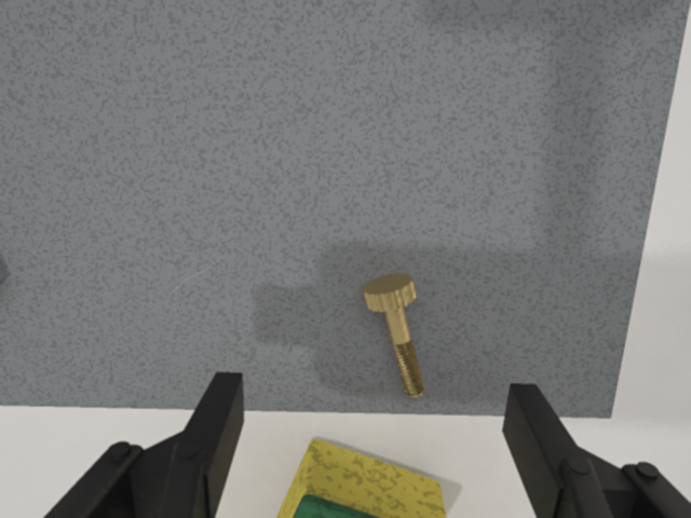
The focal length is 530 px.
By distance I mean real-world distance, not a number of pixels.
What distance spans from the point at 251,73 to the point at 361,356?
0.379 feet

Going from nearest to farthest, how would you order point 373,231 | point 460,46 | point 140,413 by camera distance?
point 460,46, point 373,231, point 140,413

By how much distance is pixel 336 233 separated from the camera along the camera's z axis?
0.200 m

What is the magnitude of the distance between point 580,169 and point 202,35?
0.140m

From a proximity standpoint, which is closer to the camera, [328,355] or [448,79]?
[448,79]

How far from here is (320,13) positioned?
0.176 m

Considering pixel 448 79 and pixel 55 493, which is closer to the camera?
pixel 448 79

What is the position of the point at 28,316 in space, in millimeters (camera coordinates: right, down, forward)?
(-128, 23, 215)

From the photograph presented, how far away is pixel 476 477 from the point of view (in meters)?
0.233

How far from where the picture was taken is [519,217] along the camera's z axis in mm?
195

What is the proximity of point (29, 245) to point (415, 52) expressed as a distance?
161 mm

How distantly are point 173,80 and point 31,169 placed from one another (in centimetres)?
6.4

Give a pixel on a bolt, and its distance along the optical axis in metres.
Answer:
(392, 302), 0.188 metres

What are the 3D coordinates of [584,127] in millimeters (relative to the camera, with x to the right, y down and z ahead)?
(83, -46, 185)

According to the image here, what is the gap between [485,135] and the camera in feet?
0.612

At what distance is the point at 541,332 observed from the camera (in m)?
0.210

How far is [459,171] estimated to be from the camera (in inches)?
7.51

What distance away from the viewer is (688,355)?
211 mm
